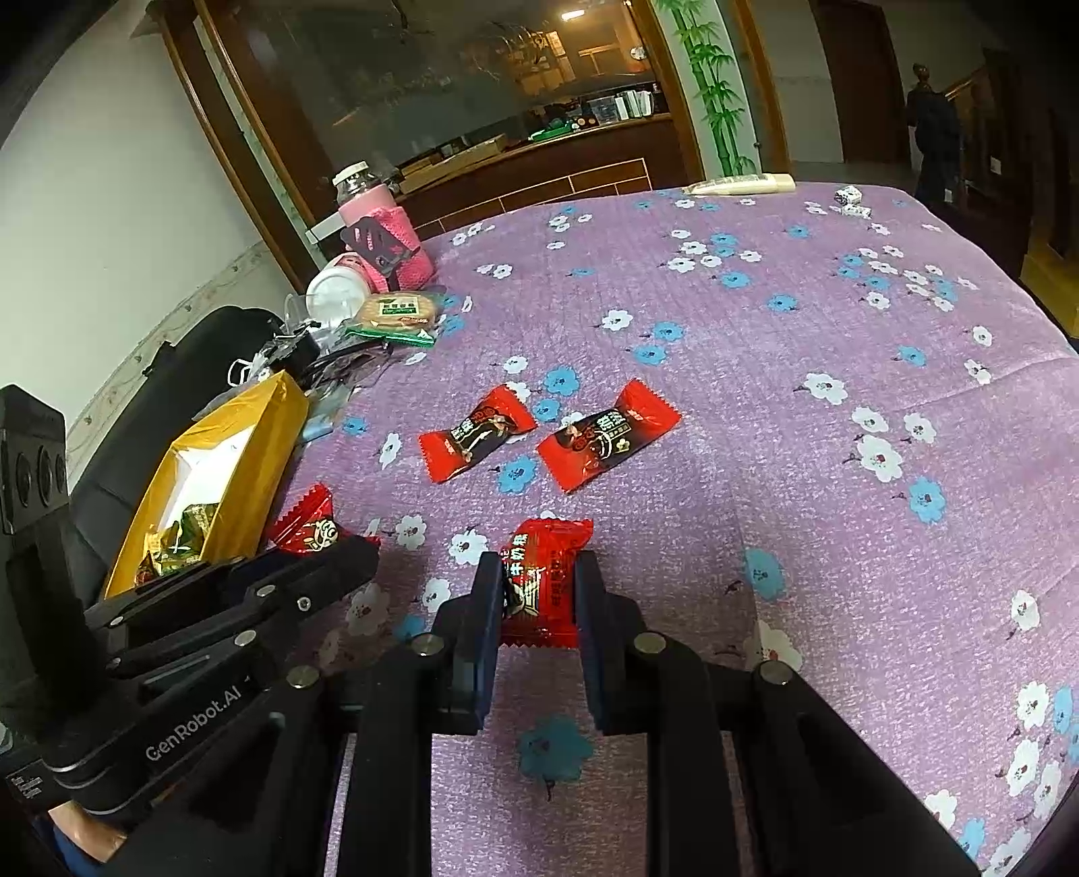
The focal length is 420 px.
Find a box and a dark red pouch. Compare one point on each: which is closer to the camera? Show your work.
Box: pixel (234, 479), depth ≈ 22.8 cm
Dark red pouch: pixel (597, 442), depth ≈ 18.9 cm
Compare the depths: 18.9 < 22.8
Closer: dark red pouch
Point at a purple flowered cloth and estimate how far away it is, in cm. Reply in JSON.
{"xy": [860, 500], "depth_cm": 13.2}
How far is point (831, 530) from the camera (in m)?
0.130
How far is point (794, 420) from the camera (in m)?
0.171
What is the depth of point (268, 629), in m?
0.088
